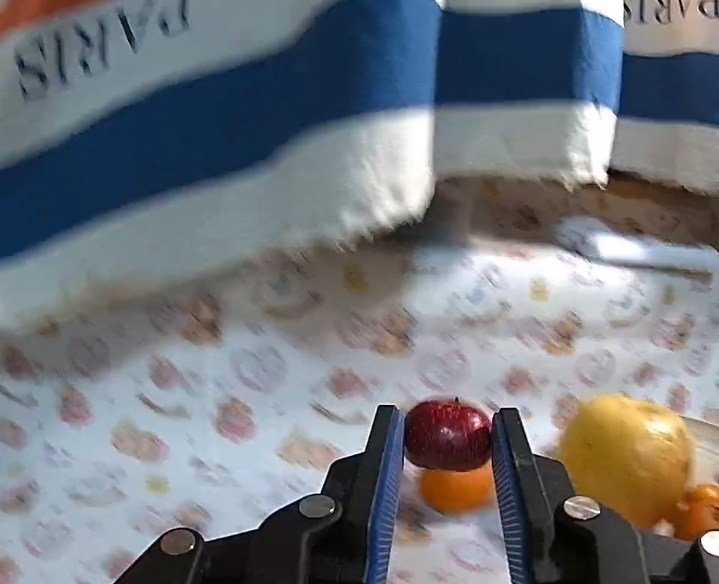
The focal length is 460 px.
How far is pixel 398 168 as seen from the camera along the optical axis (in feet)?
0.661

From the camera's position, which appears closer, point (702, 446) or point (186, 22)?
point (186, 22)

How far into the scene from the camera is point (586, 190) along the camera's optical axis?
1.461 feet

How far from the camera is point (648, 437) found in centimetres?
20.0

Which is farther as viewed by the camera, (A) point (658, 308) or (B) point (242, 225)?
(A) point (658, 308)

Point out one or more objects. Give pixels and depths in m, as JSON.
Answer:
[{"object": "red apple", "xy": [449, 436], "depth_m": 0.118}, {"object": "orange", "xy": [457, 490], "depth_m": 0.243}, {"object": "big yellow fruit", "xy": [626, 458], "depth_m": 0.201}, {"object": "counter", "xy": [265, 445], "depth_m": 0.315}]

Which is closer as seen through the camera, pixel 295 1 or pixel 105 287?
pixel 295 1

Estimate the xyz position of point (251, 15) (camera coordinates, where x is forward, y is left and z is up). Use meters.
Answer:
(0.214, 0.065, 0.148)

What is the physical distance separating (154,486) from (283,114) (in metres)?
0.244

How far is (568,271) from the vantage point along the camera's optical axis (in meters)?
0.319

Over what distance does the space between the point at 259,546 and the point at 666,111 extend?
41.1 centimetres

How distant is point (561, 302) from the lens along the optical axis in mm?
320

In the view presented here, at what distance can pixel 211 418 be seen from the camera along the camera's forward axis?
1.031 feet

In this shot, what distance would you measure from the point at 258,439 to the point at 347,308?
0.116m

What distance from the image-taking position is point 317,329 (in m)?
0.308

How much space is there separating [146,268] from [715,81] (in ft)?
1.371

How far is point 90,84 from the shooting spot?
22.2 centimetres

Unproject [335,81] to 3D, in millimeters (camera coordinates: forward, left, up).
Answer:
(187, 13, 91)
